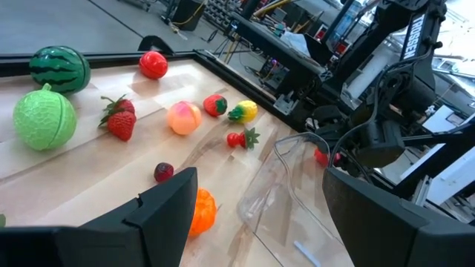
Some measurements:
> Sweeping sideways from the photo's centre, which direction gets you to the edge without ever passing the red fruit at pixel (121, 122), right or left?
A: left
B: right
B
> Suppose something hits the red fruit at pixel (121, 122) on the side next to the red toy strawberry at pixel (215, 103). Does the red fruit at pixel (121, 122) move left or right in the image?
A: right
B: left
B
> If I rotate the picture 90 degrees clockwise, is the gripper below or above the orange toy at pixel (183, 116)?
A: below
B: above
A
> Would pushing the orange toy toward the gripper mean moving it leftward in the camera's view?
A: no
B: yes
A
